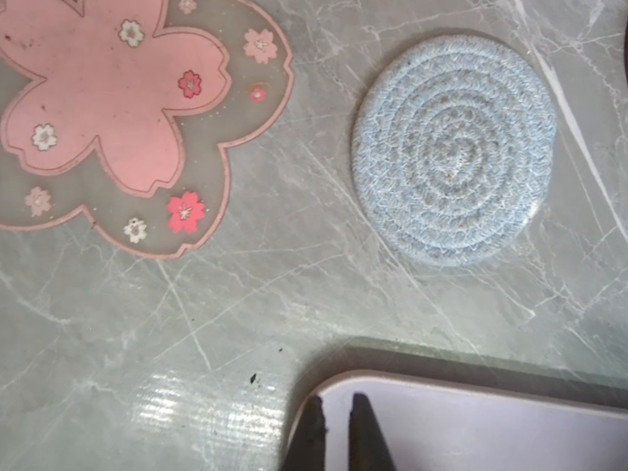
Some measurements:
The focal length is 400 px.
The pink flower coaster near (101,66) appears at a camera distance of 18 cm.
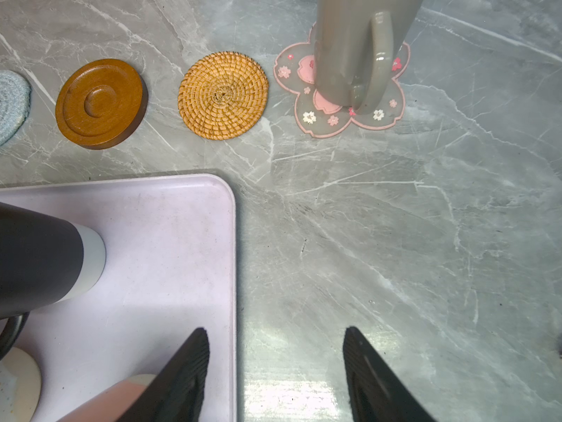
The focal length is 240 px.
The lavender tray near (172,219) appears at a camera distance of 25 cm.
